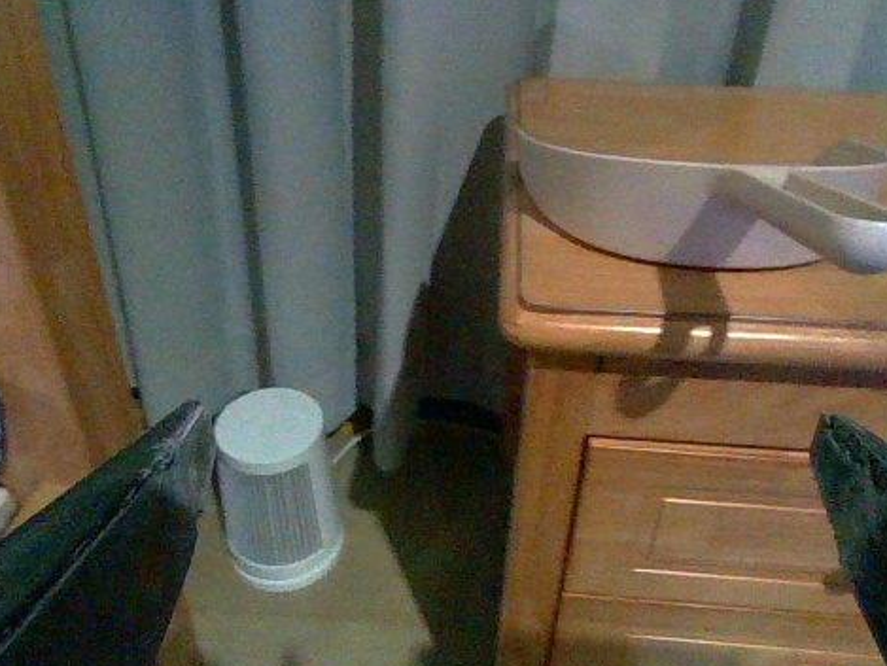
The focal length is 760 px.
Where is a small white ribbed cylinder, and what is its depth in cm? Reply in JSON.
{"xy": [278, 487], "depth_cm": 76.0}
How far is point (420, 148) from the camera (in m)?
0.734
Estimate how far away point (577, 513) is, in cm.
47.4
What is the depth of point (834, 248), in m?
0.266
